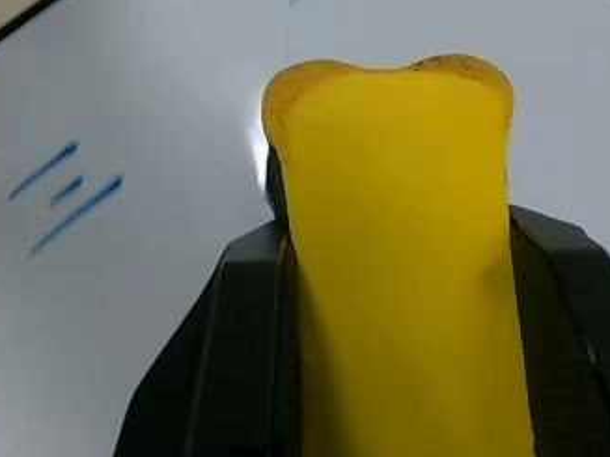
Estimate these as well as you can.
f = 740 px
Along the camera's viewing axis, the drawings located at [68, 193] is 19.6 centimetres out.
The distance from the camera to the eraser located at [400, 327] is 8.9 centimetres.
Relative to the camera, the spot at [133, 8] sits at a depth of 21.1 centimetres.
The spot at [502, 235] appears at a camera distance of 9.3 centimetres.
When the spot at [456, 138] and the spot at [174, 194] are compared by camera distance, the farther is the spot at [174, 194].
